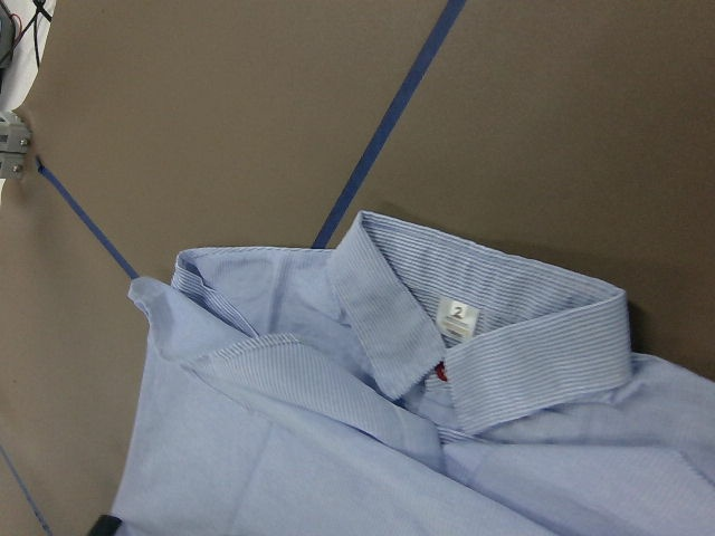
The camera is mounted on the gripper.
Please provide the camera-relative position of the collar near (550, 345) as an (x, y, z) triple in centimetres, using the convention x forward, y right, z up.

26.7, 9.9, -4.1

